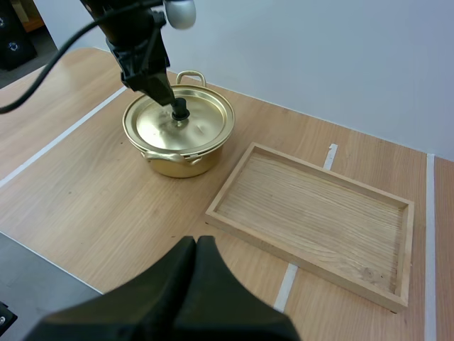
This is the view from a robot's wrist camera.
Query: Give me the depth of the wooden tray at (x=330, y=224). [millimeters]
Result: 389 millimeters, roughly.
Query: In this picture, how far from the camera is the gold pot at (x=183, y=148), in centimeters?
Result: Approximately 38.0 centimeters.
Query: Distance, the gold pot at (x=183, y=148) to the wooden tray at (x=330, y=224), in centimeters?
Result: It comes to 23.1 centimeters.
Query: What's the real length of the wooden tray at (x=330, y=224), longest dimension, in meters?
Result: Probably 0.259 meters.
